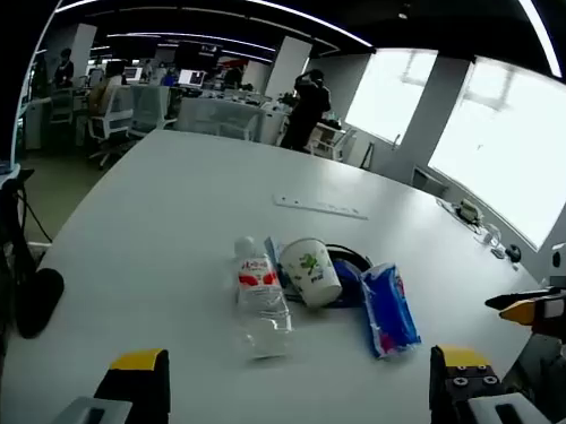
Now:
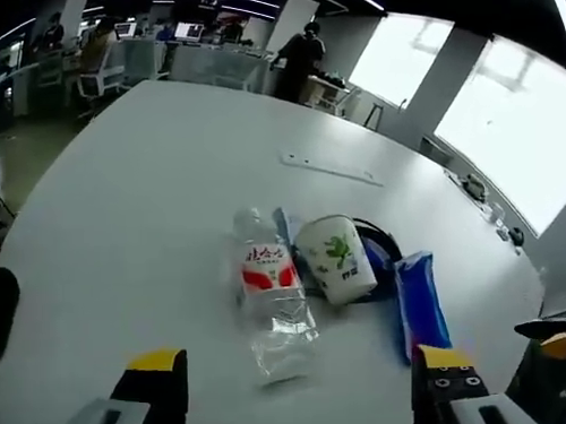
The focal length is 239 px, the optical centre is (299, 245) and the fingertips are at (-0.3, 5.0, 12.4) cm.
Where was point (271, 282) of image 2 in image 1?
[257, 281]
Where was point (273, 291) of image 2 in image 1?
[259, 289]
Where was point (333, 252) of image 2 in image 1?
[305, 264]
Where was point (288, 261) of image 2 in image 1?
[270, 270]
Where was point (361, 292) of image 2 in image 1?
[331, 296]
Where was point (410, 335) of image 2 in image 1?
[378, 332]
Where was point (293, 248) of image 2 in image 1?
[279, 266]
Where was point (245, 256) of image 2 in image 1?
[240, 266]
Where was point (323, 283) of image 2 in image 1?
[299, 288]
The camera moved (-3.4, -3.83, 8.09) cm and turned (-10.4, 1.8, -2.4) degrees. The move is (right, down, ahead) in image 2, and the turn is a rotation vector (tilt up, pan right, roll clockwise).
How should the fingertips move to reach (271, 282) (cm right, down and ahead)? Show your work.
In image 1: (257, 281)
Lens distortion: small
Without the rotation = (257, 281) rotated by (10.4, -1.8, 2.4) degrees = (249, 236)
Shift in y = 236 − 282 = -46 px
Pixels from centre = 236 − 245 = -9 px
Depth = (focal length × move down − pixels from centre × move ahead) ÷ shift = (239 × (-3.83) − (-9) × 8.09) ÷ (-46) = (-915.37 − (-72.81)) ÷ (-46) = -842.56 ÷ (-46) = 18.3 cm
Right of the camera = (x − centre x) × depth ÷ focal length = (271 − 299) × 18.3 ÷ 239 = -2.1 cm
Down from the camera = (y − centre y) × depth ÷ focal length = (282 − 245) × 18.3 ÷ 239 = 2.8 cm
From the fingertips = (right, down, depth) − fingertips = (-2.1, 2.8, 18.3) − (-0.3, 5.0, 12.4) = (-1.8, -2.2, 5.9) cm
Is that point where the fingertips would close? no
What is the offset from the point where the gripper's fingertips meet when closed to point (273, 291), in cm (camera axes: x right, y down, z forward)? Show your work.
In image 1: (259, 289)
Lens distortion: small
Without the rotation = (259, 289) rotated by (10.4, -1.8, 2.4) degrees = (251, 243)
Shift in y = 243 − 291 = -48 px
Pixels from centre = 243 − 245 = -2 px
Depth = (focal length × move down − pixels from centre × move ahead) ÷ shift = (239 × (-3.83) − (-2) × 8.09) ÷ (-48) = (-915.37 − (-16.18)) ÷ (-48) = -899.19 ÷ (-48) = 18.7 cm
Right of the camera = (x − centre x) × depth ÷ focal length = (273 − 299) × 18.7 ÷ 239 = -2.0 cm
Down from the camera = (y − centre y) × depth ÷ focal length = (291 − 245) × 18.7 ÷ 239 = 3.6 cm
From the fingertips = (right, down, depth) − fingertips = (-2.0, 3.6, 18.7) − (-0.3, 5.0, 12.4) = (-1.7, -1.4, 6.3) cm
Is that point where the fingertips would close? no
